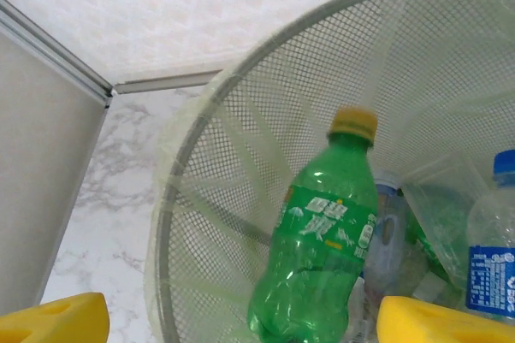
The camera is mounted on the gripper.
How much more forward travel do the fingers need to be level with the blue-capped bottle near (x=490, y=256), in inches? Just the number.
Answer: 4
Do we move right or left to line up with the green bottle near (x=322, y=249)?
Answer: right
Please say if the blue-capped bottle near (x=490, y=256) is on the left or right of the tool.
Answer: right
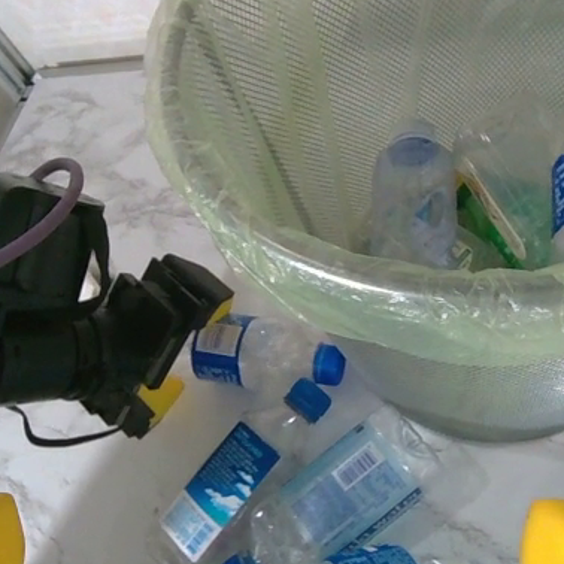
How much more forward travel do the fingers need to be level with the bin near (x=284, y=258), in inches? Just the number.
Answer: 4
